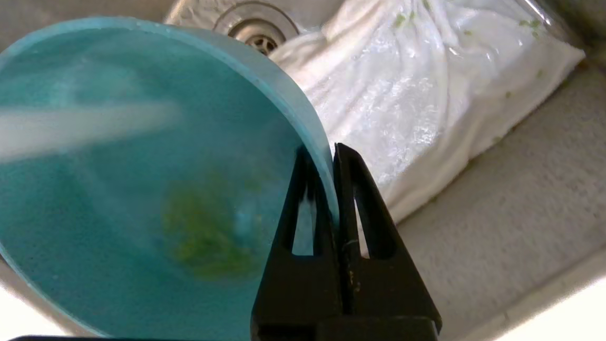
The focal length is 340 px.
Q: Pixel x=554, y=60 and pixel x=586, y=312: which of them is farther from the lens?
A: Pixel x=554, y=60
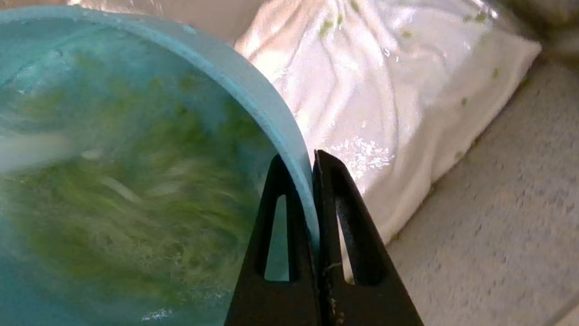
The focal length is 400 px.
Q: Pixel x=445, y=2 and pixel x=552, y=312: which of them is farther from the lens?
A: Pixel x=445, y=2
